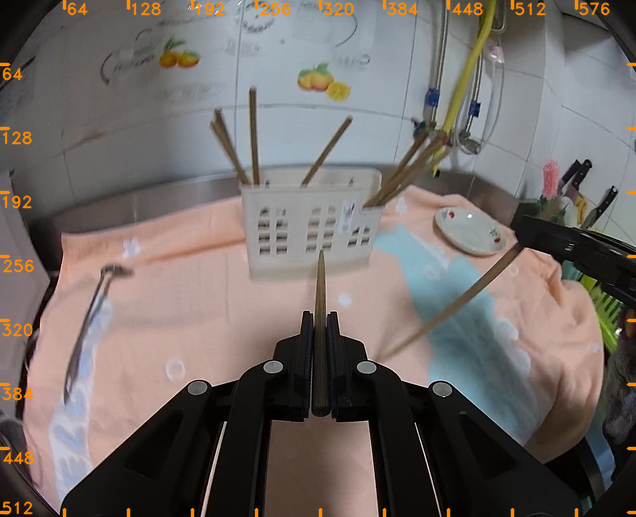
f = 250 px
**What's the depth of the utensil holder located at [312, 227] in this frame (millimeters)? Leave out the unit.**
306

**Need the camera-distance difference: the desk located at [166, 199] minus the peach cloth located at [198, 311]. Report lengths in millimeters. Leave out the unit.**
52

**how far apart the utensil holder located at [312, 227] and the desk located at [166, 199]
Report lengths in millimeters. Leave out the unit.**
249

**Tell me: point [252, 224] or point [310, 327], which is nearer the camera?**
point [310, 327]

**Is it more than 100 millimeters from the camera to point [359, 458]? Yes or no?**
Yes.

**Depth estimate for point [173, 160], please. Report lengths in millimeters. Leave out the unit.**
326

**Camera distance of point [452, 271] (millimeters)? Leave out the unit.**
404

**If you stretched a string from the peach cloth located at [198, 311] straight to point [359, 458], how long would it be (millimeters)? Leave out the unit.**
253

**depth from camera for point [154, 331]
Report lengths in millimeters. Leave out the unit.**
241

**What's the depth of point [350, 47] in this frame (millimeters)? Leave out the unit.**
308

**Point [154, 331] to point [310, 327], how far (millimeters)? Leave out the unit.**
248

